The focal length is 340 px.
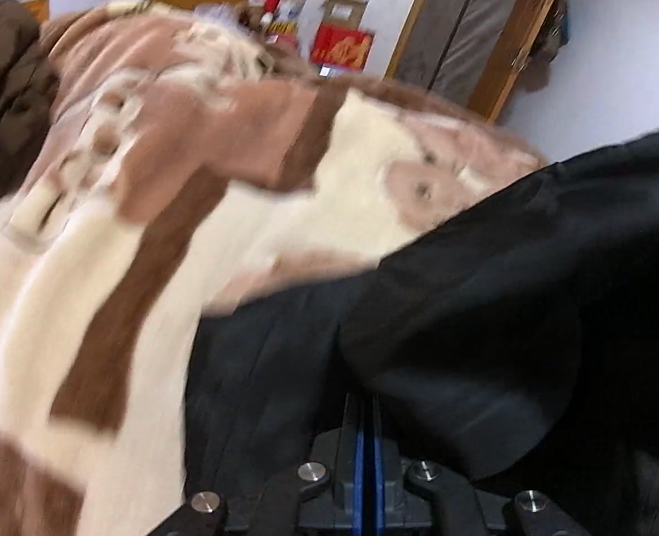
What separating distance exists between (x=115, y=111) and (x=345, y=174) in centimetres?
36.9

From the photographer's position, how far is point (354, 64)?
7.125 ft

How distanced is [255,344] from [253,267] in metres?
0.140

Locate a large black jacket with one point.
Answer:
(566,287)

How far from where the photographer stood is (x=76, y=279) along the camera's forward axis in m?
0.272

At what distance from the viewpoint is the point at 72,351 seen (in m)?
0.223

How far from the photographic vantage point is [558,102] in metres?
1.697

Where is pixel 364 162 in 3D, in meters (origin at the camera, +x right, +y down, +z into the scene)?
(0.056, -0.176, 0.553)

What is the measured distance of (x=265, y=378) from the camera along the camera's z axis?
0.195m

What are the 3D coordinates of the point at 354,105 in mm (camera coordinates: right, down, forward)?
(41, -312, 604)

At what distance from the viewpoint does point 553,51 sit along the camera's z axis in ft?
4.740

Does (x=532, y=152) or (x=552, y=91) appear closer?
(x=532, y=152)

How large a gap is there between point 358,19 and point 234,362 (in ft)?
8.423

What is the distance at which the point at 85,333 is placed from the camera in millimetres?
240

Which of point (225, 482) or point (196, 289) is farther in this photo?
point (196, 289)

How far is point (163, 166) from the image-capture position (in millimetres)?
405

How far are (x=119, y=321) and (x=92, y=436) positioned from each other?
4.12 inches

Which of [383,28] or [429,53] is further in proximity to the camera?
[429,53]
